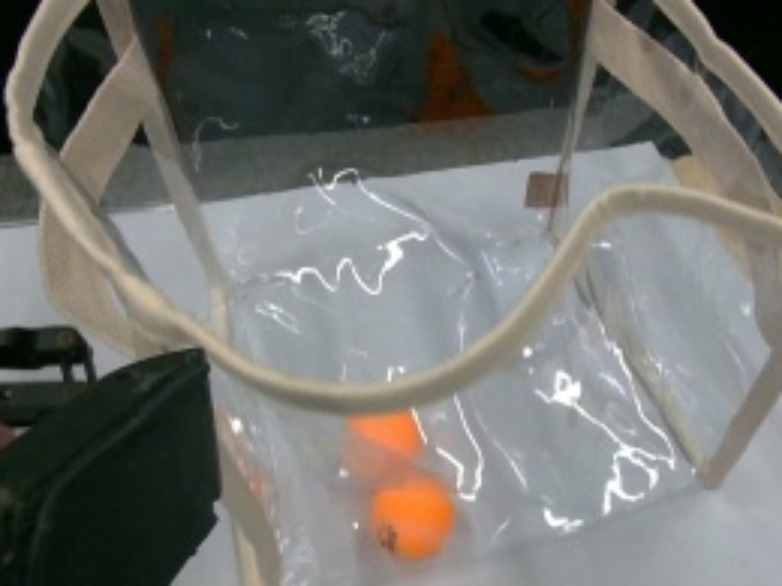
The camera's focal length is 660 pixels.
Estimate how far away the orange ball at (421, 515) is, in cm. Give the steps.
Real span ~ 4.3 cm
Endpoints: (374, 532), (453, 505)
Apparent span = sqrt((453 - 374)**2 + (532 - 505)**2) = 83 px
Distance from the camera = focal length * real span / apparent span = 660 * 4.3 / 83 = 34.2 cm
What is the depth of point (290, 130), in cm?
37.8
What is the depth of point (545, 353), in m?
0.40
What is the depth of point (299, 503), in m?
0.33
